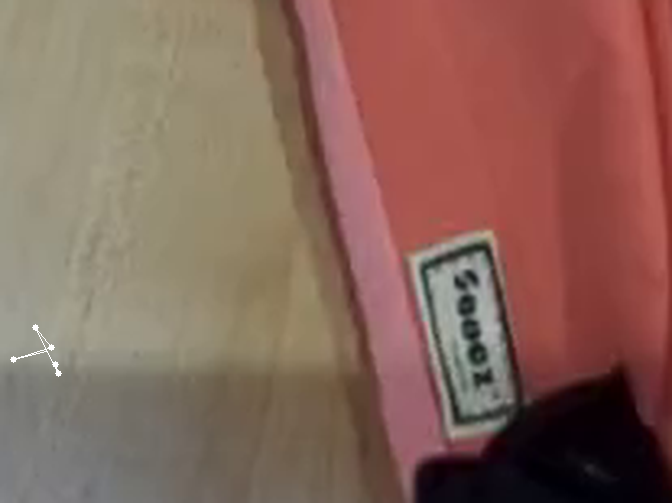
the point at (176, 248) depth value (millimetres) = 263
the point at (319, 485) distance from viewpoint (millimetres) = 255
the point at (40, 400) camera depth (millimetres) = 251
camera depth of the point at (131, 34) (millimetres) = 273
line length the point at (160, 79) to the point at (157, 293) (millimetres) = 49
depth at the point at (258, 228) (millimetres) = 267
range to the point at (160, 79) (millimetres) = 272
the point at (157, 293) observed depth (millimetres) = 260
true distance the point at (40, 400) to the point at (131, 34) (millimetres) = 85
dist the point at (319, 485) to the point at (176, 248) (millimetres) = 61
